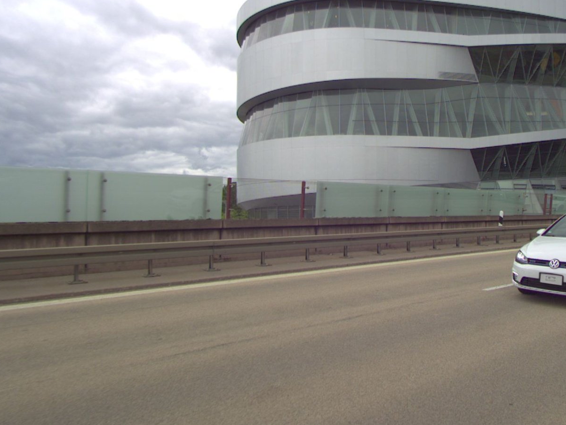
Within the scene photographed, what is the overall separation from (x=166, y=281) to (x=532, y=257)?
635 centimetres

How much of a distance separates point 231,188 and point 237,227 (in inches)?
38.0

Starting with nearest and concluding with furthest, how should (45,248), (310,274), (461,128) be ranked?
(45,248)
(310,274)
(461,128)

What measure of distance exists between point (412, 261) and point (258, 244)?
4.20m

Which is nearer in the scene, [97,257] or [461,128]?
[97,257]

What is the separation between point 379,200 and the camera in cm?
1466

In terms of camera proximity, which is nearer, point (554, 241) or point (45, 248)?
point (554, 241)

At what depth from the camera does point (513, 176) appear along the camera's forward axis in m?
66.8

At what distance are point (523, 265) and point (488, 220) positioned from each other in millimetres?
12038

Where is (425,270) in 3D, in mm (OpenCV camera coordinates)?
(3213, 1259, 10312)

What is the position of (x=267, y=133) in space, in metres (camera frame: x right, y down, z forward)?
(-2.03, -10.93, 66.95)

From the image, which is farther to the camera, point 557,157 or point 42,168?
point 557,157

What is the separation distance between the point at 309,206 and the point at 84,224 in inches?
231

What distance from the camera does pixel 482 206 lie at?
710 inches

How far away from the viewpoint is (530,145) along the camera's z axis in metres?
66.1

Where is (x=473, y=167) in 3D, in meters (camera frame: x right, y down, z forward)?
(27.26, -6.22, 64.56)

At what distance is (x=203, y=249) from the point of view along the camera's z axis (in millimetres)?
9818

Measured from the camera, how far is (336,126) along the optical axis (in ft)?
205

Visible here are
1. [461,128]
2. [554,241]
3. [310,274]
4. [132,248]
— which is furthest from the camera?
[461,128]

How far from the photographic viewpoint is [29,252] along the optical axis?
8.01 metres

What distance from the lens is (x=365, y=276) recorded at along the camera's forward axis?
9499mm

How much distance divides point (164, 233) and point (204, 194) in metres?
1.27

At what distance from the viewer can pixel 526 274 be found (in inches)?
284
